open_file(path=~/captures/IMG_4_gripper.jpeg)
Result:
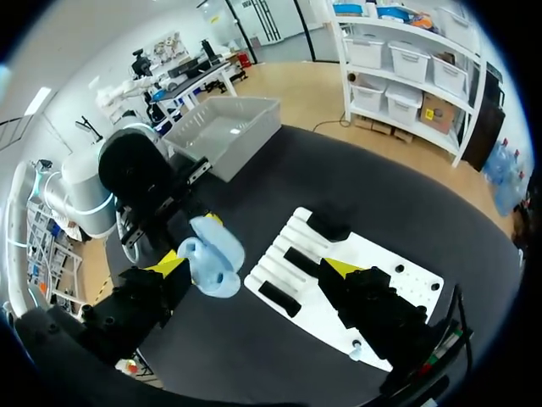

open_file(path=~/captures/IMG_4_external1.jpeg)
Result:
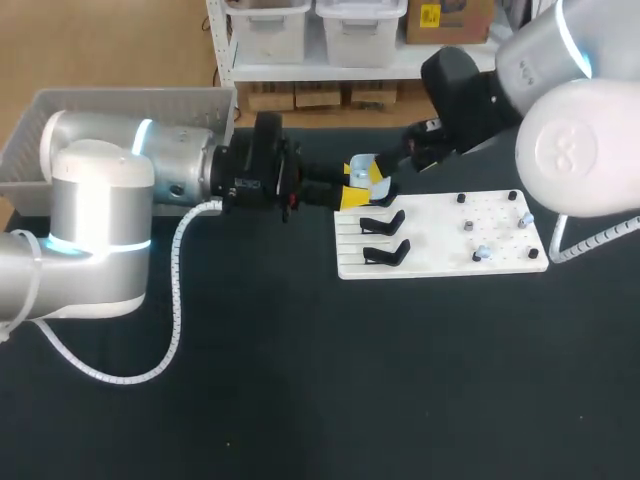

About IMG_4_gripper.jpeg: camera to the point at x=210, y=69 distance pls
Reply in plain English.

Roughly 138.5 cm.

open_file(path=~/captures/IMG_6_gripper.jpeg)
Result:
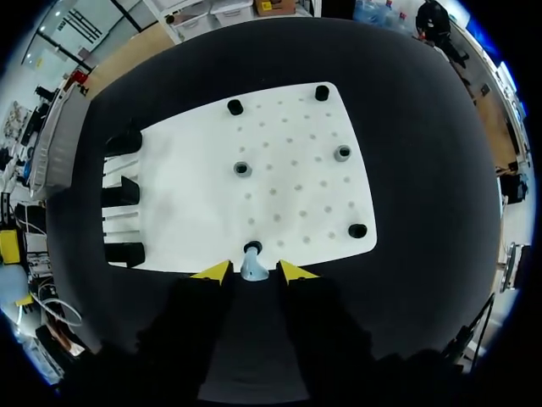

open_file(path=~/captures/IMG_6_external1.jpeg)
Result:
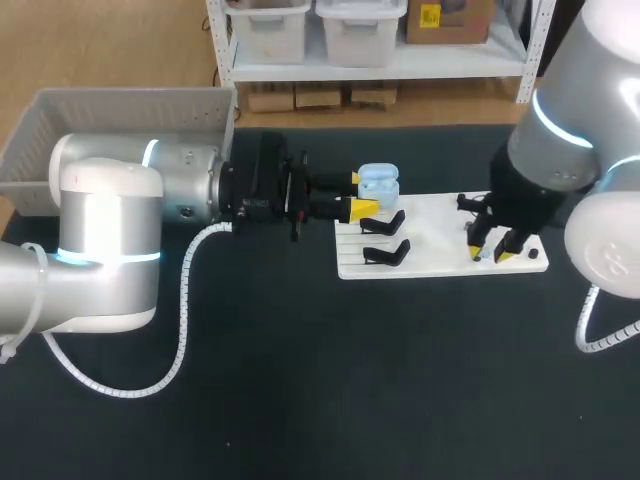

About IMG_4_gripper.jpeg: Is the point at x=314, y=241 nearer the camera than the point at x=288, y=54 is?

yes

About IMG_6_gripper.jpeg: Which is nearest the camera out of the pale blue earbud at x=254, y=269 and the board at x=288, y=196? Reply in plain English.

Looks like the pale blue earbud.

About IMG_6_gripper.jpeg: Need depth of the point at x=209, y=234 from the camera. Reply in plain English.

The point at x=209, y=234 sits about 14.1 cm away.

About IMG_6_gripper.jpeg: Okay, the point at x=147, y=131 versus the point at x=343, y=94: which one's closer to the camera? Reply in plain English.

The point at x=343, y=94 sits closer.

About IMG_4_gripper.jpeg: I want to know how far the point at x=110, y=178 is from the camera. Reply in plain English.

I'd say 12.6 cm.

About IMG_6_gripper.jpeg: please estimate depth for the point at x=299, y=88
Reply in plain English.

Around 14.5 cm.

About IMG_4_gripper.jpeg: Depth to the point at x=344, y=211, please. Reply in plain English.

Looks like 27.4 cm.

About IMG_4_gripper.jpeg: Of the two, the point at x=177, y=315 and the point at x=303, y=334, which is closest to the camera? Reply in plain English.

Should be the point at x=303, y=334.

